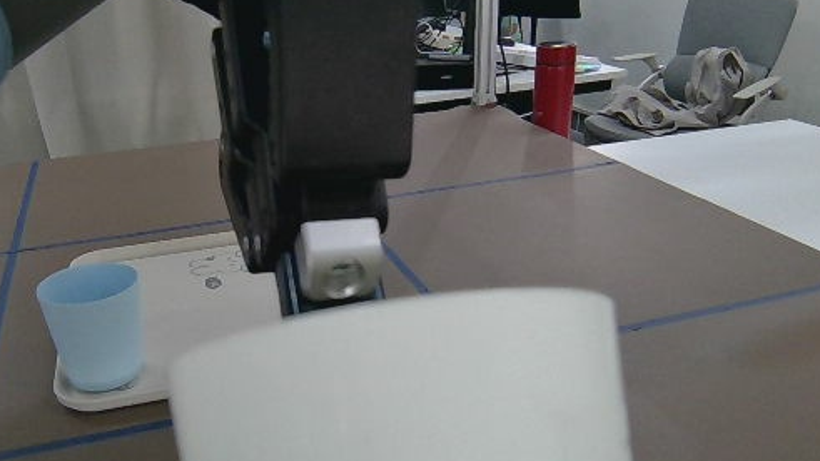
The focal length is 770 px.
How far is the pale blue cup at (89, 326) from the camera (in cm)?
61.8
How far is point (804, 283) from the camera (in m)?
0.717
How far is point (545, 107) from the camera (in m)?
1.305
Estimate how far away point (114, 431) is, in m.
0.564
